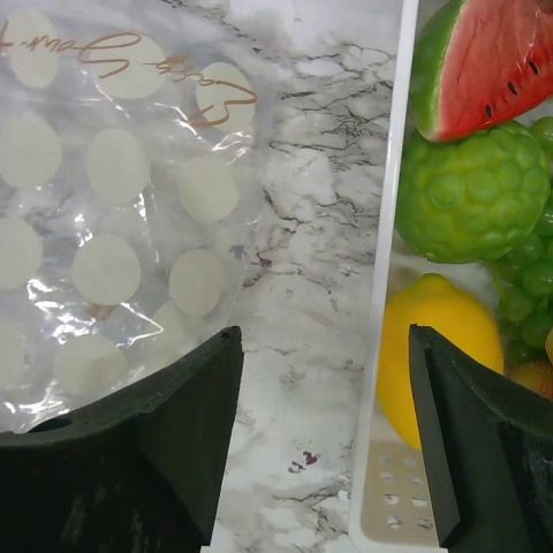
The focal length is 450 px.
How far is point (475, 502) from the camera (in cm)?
7.6
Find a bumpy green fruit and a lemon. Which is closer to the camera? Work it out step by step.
Bumpy green fruit: at (468, 190), depth: about 18.1 cm
Lemon: at (452, 313), depth: about 20.9 cm
Depths: 18.1 < 20.9
Closer to the camera: bumpy green fruit
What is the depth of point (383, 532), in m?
0.20
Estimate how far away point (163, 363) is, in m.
0.20
